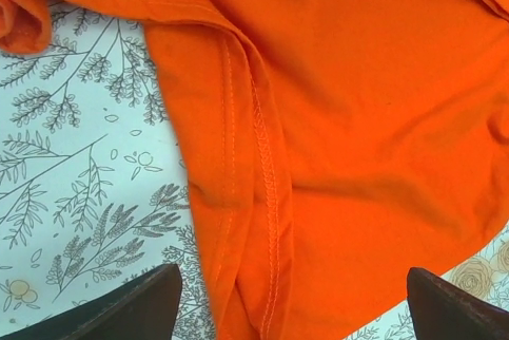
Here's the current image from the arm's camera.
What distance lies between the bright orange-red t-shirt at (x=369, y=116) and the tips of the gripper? The fingertips are 161 millimetres from the bright orange-red t-shirt at (x=369, y=116).
